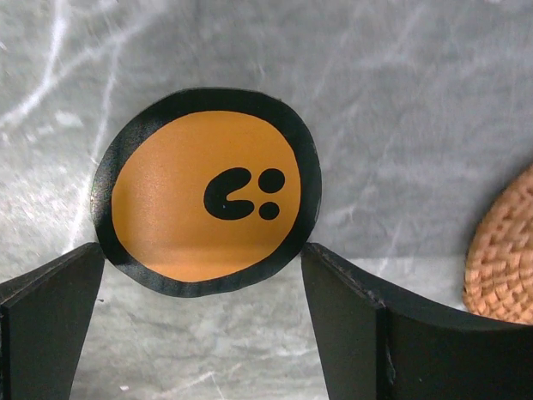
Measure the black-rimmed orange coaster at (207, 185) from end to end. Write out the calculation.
True span ≈ 8.6 cm
Opposite edges: (92, 192), (320, 192)
Span in pixels = 320 - 92 = 228 px
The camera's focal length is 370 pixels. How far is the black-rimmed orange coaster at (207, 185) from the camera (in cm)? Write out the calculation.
Depth = focal length · true span / span in pixels = 370 · 8.6 / 228 = 14.0 cm
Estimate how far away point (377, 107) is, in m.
0.13
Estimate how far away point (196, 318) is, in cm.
16.8
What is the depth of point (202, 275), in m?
0.16
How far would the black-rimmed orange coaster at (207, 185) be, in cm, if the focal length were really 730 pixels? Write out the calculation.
Depth = focal length · true span / span in pixels = 730 · 8.6 / 228 = 27.5 cm
